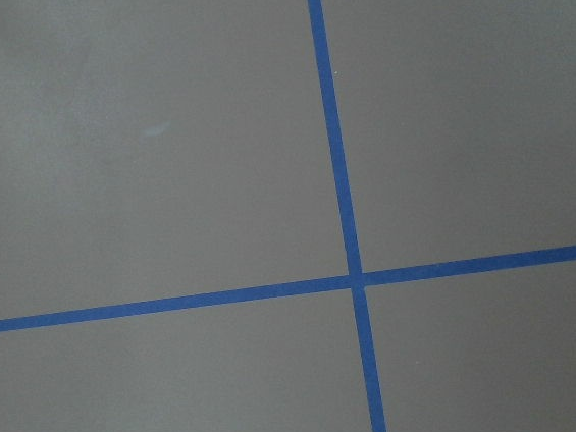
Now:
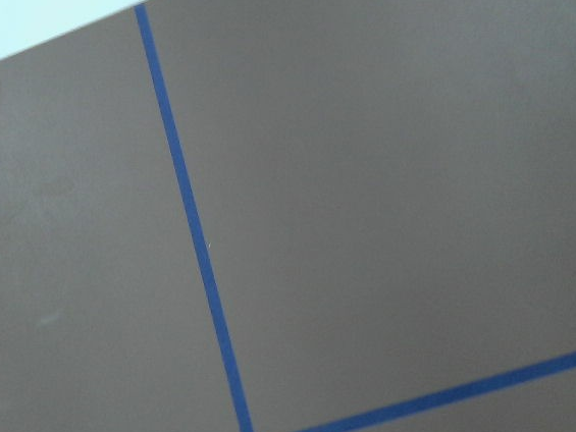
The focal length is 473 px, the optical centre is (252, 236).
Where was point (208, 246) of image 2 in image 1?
[334, 68]
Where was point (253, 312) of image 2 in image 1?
[376, 143]
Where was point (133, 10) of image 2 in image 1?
out of view
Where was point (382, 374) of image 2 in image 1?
[509, 220]
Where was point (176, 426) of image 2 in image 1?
[281, 249]
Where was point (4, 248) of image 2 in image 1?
[108, 51]
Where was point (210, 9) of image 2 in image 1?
out of view
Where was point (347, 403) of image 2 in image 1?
[465, 246]
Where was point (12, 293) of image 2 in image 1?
[116, 101]
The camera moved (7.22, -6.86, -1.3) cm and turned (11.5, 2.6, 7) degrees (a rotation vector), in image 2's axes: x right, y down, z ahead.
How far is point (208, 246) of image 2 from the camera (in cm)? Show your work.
Match in image 1: (334, 68)
Lens distortion: small
Without the rotation = (334, 68) rotated by (-11.5, -2.6, -7) degrees = (294, 163)
Disparity in x = 294 - 208 = 86 px
Pixels from centre = 294 - 252 = 42 px
Depth = (focal length * move right - pixels from centre * move ahead) / disparity = (473 * 7.22 - 42 * (-1.3)) / 86 = (3415.06 - (-54.6)) / 86 = 3469.66 / 86 = 40.3 cm
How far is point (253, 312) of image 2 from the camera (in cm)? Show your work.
Match in image 1: (376, 143)
Lens distortion: small
Without the rotation = (376, 143) rotated by (-11.5, -2.6, -7) degrees = (345, 227)
Disparity in x = 345 - 253 = 92 px
Pixels from centre = 345 - 252 = 93 px
Depth = (focal length * move right - pixels from centre * move ahead) / disparity = (473 * 7.22 - 93 * (-1.3)) / 92 = (3415.06 - (-120.9)) / 92 = 3535.96 / 92 = 38.4 cm
